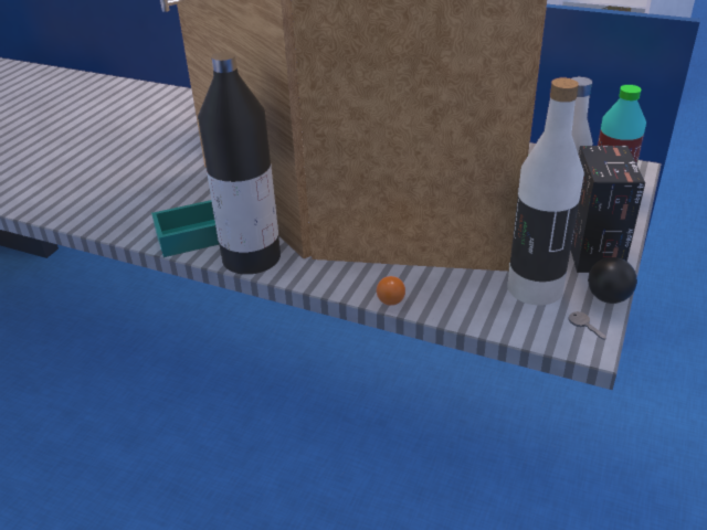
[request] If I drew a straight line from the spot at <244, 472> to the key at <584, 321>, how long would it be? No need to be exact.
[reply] about 35 in
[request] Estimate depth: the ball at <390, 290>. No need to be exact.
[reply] about 39 in
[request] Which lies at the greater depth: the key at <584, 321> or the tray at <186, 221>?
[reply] the tray
